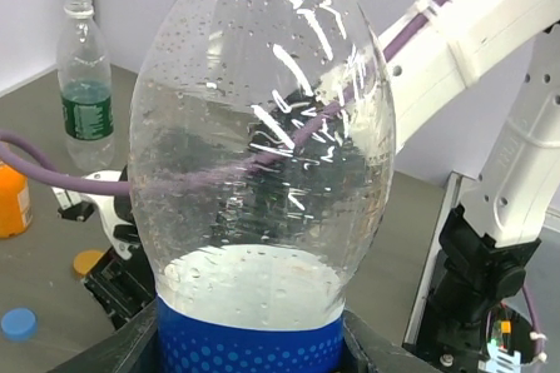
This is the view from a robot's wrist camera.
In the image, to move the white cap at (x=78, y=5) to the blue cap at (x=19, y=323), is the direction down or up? Down.
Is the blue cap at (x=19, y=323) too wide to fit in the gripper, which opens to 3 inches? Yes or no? No.
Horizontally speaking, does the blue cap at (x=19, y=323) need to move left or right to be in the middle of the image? Right.
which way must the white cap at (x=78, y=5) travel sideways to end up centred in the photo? Right.
